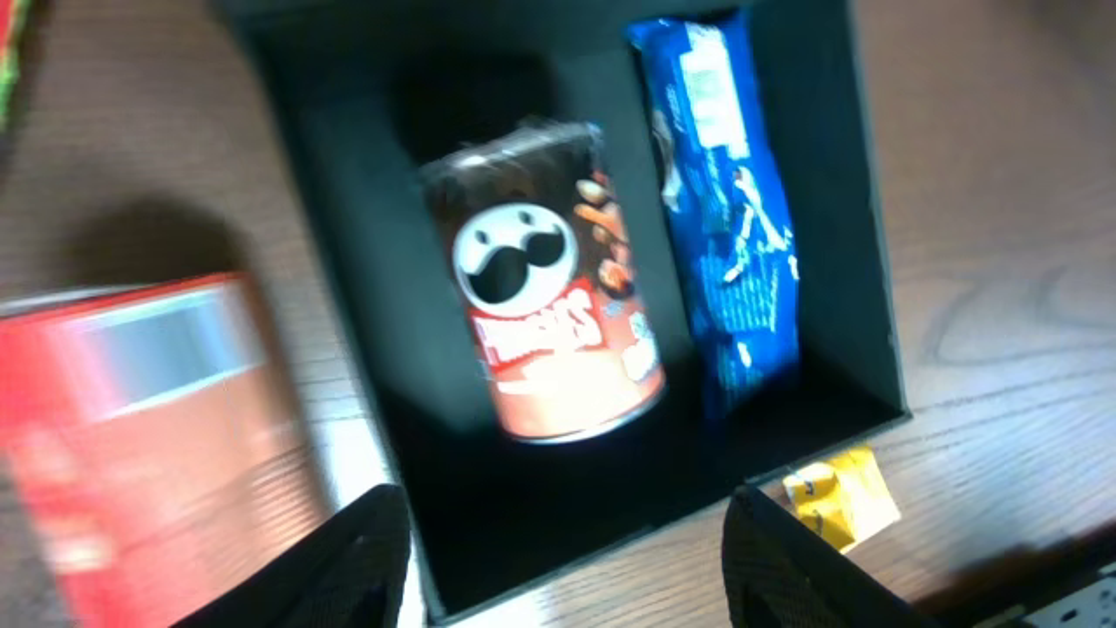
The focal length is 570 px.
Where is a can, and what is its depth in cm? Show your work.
Pixel: (520, 199)
Edge pixels: (506, 137), (584, 437)
Span in the image = √((584 - 506)² + (437 - 137)²) = 310 px
True span ≈ 10.1 cm
Depth = focal length × true span / span in the image = 570 × 10.1 / 310 = 18.6 cm
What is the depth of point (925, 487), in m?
0.349
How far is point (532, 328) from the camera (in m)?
0.186
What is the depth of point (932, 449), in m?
0.346
